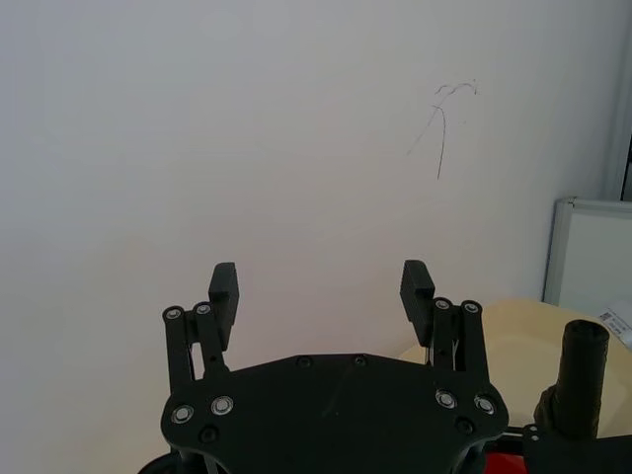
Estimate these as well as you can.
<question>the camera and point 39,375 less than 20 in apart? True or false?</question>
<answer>True</answer>
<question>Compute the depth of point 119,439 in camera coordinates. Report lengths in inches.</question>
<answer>About 13.9 in</answer>
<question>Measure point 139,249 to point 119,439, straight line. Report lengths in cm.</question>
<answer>About 17.7 cm</answer>
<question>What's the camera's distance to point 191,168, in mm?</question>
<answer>About 359 mm</answer>
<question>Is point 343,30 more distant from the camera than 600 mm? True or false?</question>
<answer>False</answer>
